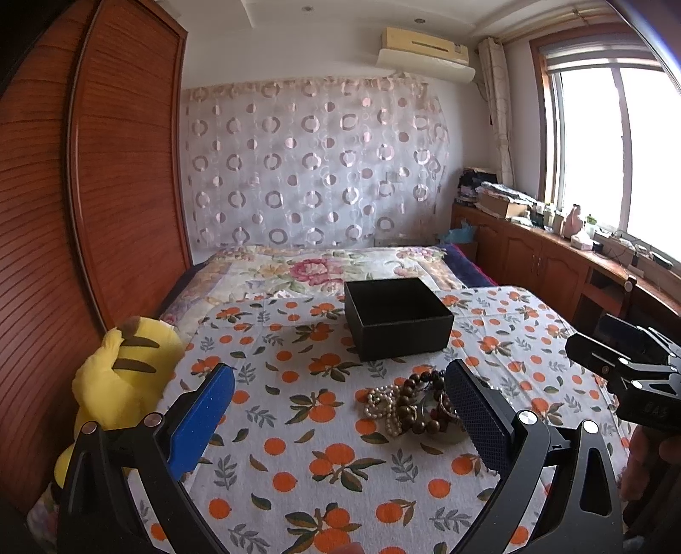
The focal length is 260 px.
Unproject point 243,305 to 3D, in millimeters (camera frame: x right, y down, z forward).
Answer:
(-178, 29, 461)

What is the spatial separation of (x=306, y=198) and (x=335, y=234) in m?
0.394

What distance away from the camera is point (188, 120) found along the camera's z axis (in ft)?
5.260

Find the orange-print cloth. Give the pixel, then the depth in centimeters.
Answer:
(298,452), 21.1 centimeters

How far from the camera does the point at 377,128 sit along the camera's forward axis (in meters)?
1.855

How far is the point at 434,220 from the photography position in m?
2.232

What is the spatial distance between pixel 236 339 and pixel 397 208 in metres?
2.066

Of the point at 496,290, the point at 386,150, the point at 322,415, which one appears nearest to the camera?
the point at 322,415

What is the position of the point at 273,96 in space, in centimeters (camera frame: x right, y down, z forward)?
(-53.9, -156.6, 164.7)

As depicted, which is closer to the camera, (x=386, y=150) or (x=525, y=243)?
(x=525, y=243)

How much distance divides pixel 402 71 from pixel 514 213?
152.5 cm

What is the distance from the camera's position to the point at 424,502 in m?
0.158

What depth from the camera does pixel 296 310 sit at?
1.466 ft

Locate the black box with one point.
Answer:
[398,318]

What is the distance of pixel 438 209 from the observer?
7.197 feet

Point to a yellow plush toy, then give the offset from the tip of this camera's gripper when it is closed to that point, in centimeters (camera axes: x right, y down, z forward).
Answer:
[121, 373], offset (-42.1, 12.6, 22.5)

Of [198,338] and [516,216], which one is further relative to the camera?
[516,216]

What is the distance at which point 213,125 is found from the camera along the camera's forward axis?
1.673 m

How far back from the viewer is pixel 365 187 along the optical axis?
6.832 feet

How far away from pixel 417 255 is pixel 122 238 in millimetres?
1445
